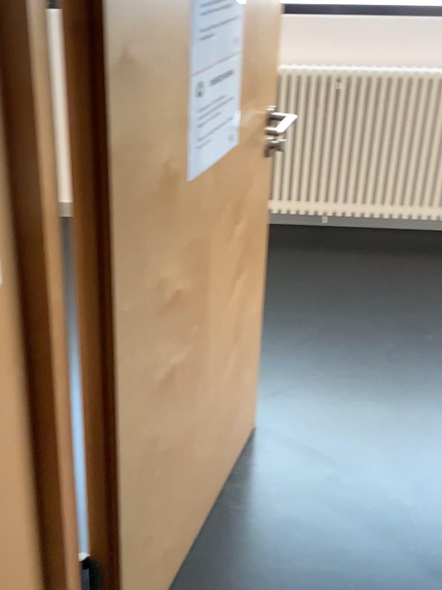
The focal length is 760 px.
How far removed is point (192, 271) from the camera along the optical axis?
166cm

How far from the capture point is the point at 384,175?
12.3ft

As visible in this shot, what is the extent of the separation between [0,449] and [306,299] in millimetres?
2302

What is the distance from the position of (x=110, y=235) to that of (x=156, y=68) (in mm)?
304

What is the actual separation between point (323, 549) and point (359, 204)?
2123 mm

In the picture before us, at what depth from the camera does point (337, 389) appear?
2.70 metres

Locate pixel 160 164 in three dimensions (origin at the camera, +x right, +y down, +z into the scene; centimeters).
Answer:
(-11, -24, 139)

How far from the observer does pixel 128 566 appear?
65.4 inches

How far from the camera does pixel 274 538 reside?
2.09 meters

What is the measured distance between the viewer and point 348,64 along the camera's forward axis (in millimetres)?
3504

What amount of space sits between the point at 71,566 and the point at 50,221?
26.8 inches

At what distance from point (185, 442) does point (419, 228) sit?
238 cm

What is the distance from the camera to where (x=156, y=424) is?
1.65 metres

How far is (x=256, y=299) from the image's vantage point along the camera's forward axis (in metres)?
2.19

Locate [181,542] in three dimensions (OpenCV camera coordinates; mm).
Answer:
(-102, 628, 1986)

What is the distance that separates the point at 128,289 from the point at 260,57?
733 mm

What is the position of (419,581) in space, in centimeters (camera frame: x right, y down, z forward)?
(50, 71, 199)

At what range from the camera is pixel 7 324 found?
105 centimetres
